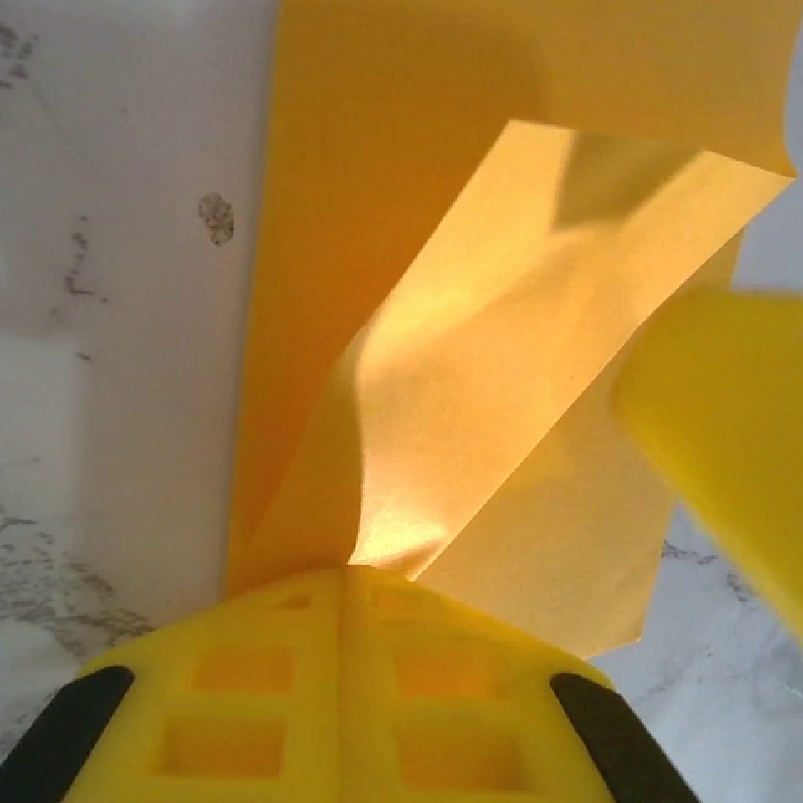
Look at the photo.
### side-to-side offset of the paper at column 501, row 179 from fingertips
right 2.1 cm

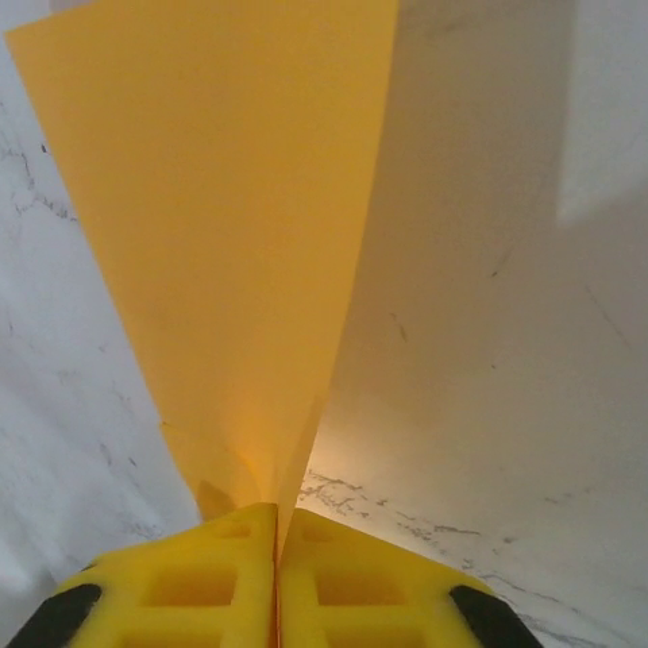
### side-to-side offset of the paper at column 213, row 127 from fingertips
left 1.1 cm

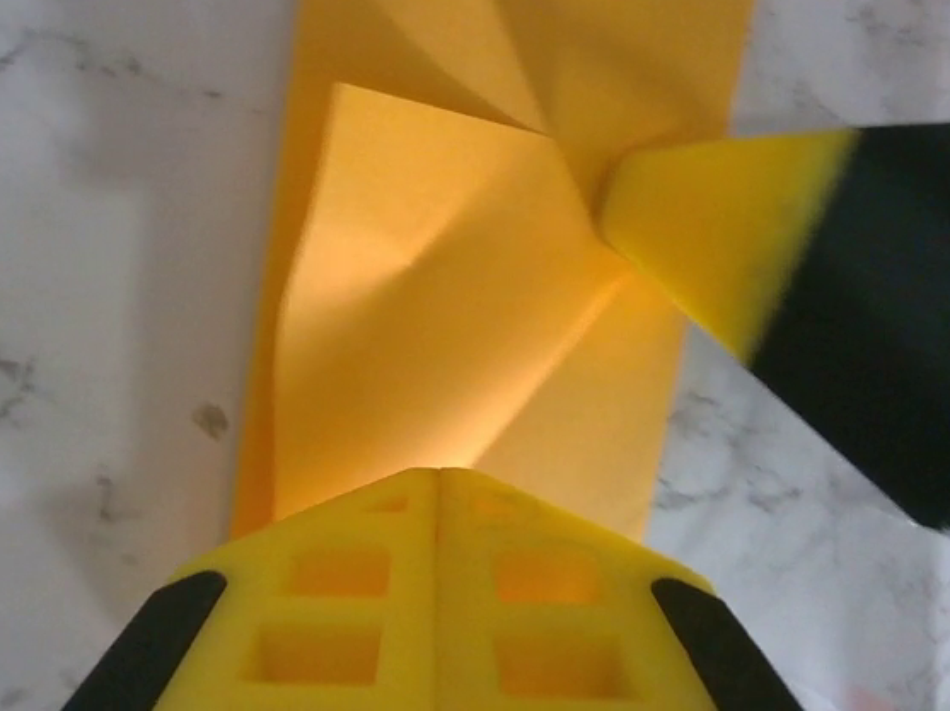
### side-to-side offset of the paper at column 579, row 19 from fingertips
right 2.3 cm

